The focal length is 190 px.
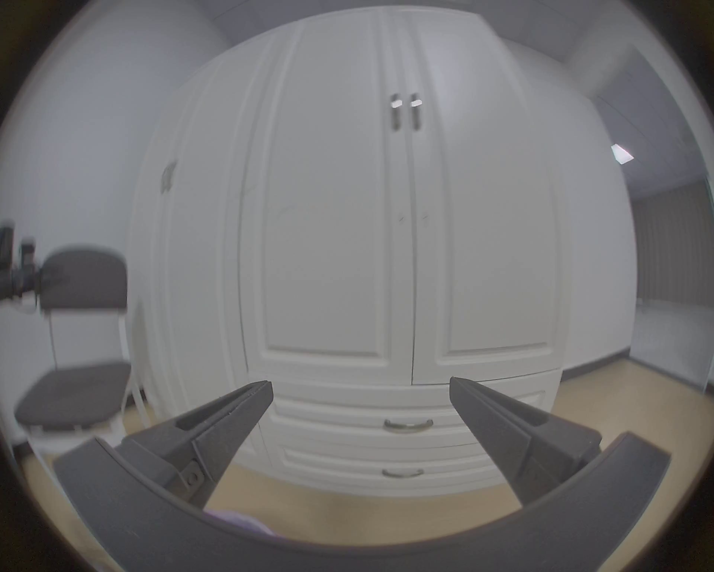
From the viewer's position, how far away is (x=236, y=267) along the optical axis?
41.6 centimetres

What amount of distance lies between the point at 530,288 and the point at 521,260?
0.215ft

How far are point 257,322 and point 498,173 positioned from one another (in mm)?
635

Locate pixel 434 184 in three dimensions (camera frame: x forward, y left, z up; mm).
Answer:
(344, -156, 205)

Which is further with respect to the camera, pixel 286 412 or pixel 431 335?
pixel 286 412

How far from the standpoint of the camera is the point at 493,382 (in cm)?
33.9

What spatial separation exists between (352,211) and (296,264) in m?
0.158

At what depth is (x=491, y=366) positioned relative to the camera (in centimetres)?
34.1

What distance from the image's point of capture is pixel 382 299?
371mm

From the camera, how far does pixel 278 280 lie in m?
0.401

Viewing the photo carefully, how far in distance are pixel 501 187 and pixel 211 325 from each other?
777 millimetres

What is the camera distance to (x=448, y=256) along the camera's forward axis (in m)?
0.348

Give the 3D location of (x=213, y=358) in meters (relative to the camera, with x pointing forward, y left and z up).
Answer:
(0.443, 0.405, -0.202)

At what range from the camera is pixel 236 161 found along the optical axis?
1.337ft

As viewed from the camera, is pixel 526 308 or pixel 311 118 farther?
pixel 311 118

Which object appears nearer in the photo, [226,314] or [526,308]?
[526,308]

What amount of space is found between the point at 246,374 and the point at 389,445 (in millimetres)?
398

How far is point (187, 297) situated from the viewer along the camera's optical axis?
0.450 meters

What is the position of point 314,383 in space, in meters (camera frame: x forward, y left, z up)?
(0.398, 0.095, -0.217)

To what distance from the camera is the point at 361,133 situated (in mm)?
359

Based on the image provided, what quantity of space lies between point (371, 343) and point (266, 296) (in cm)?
25.2
